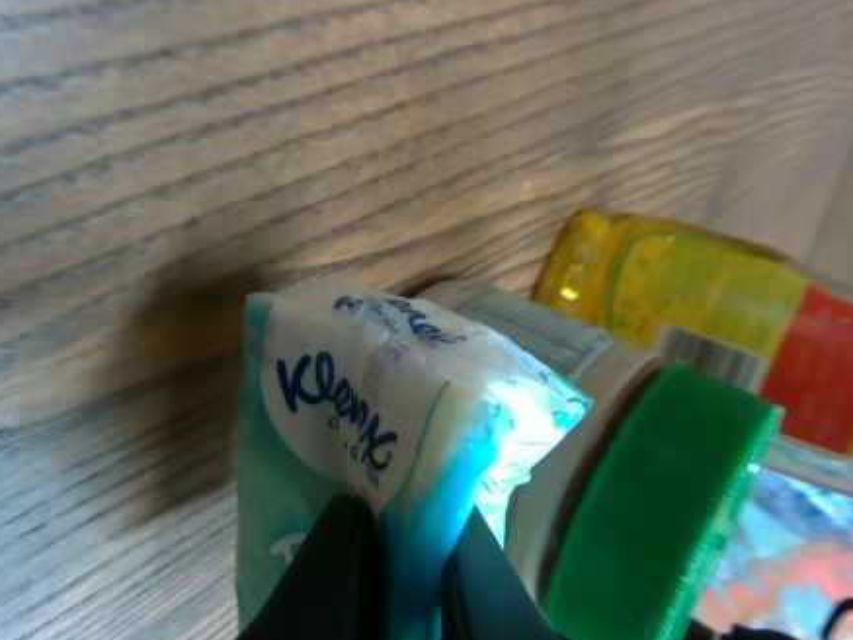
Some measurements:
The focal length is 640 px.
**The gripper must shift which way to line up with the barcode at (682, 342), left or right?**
Hmm, right.

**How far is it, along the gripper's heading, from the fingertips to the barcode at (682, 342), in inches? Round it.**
Still 4 inches.

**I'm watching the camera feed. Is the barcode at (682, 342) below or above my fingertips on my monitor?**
In the image, the barcode at (682, 342) is above the fingertips.

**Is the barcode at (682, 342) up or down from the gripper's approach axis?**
You'd move down.

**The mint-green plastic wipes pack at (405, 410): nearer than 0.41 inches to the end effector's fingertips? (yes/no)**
No.

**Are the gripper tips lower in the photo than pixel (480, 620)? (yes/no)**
No.

